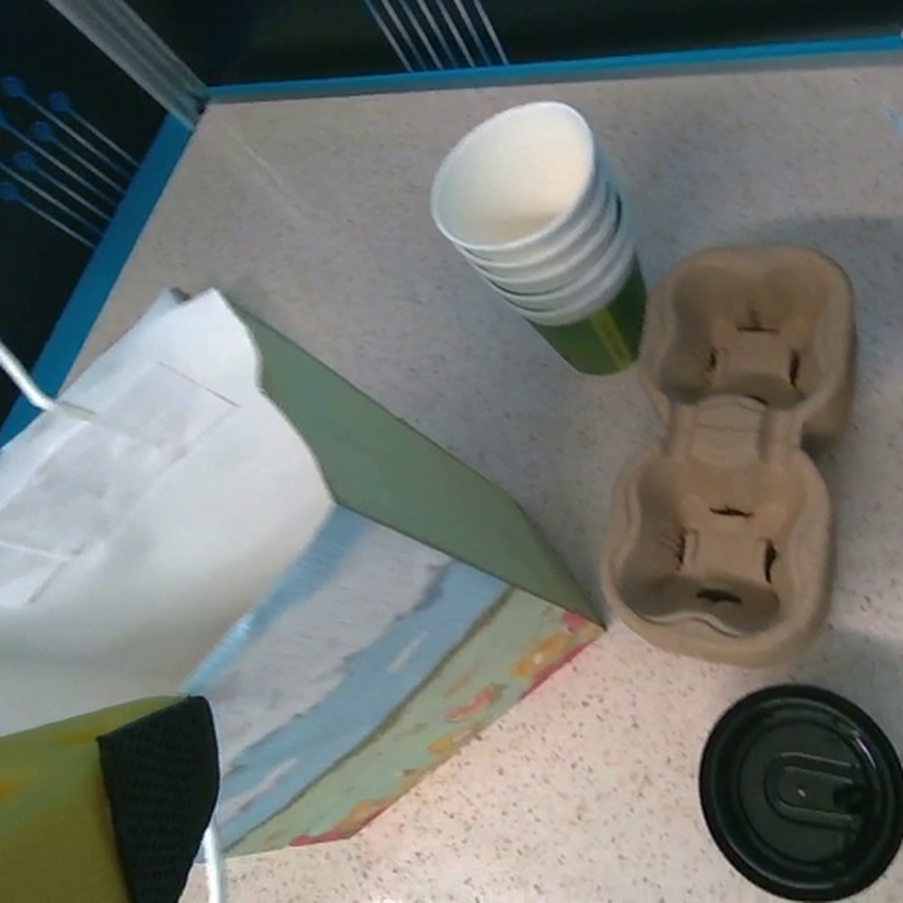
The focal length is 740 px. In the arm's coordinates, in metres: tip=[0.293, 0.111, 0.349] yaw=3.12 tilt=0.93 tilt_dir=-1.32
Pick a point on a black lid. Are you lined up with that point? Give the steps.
Black lid: at (804, 785)
Spot straight below the gripper: (780, 773)
Offset right in the picture ≈ 0.010 m
Offset up in the picture ≈ -0.005 m
Picture right, in the arm's axes = (cos(yaw), sin(yaw)) = (cos(3.12), sin(3.12)) = (-1.000, 0.022)
Picture up, in the arm's axes = (-sin(yaw), cos(yaw)) = (-0.022, -1.000)
Move = offset right × picture right + offset up × picture up = 0.010 × (-1.000, 0.022) + (-0.005) × (-0.022, -1.000) = (-0.010, 0.005) m
New position = tip + move = (0.293, 0.111) + (-0.010, 0.005) = (0.283, 0.116) m
Length of the move = √((-0.010)² + 0.005²) = 0.011 m
Lined up (within 0.02 m)? 0.011 < 0.02, so yes
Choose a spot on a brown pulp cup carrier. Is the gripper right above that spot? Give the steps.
Brown pulp cup carrier: at (715, 565)
Spot straight below the gripper: (780, 773)
Offset right in the picture ≈ -0.020 m
Offset up in the picture ≈ 0.101 m
Picture right, in the arm's axes = (cos(yaw), sin(yaw)) = (cos(3.12), sin(3.12)) = (-1.000, 0.022)
Picture up, in the arm's axes = (-sin(yaw), cos(yaw)) = (-0.022, -1.000)
Move = offset right × picture right + offset up × picture up = -0.020 × (-1.000, 0.022) + 0.101 × (-0.022, -1.000) = (0.018, -0.101) m
New position = tip + move = (0.293, 0.111) + (0.018, -0.101) = (0.311, 0.010) m
Length of the move = √(0.018² + (-0.101)²) = 0.103 m
Lined up (within 0.02 m)? 0.103 ≥ 0.02, so no
